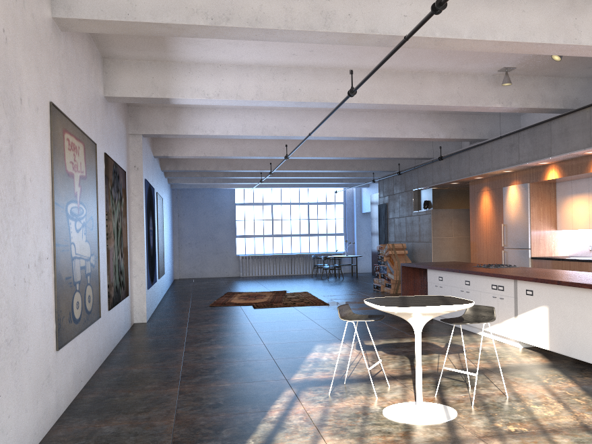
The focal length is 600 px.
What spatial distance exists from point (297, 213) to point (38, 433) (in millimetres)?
20626

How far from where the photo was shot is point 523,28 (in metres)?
6.12

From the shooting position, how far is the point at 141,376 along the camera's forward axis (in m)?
6.64

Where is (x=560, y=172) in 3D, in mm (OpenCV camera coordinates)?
(4554, -849, 10072)

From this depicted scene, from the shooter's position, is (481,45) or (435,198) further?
(435,198)

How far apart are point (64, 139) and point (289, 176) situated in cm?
1367

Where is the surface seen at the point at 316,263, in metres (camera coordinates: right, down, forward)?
(0.87, 1.71, 24.68)

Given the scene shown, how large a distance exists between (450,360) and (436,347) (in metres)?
0.82

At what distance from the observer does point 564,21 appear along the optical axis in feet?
20.3

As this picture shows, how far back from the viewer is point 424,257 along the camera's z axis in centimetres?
1505

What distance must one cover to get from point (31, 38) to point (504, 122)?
9949 mm

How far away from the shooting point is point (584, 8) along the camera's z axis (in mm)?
6236

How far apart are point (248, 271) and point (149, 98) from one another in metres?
16.3

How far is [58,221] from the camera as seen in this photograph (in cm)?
537

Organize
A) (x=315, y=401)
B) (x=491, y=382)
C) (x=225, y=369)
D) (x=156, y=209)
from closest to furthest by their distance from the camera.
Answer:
(x=315, y=401), (x=491, y=382), (x=225, y=369), (x=156, y=209)

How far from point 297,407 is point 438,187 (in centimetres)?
1053

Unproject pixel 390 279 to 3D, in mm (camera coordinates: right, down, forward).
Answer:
(2480, 1495, 15418)

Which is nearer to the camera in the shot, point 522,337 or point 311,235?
point 522,337

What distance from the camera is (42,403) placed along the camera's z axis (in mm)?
4648

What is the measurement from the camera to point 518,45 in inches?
245

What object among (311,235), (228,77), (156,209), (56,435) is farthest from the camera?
(311,235)

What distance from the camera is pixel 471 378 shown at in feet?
19.7

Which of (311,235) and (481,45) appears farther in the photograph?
(311,235)
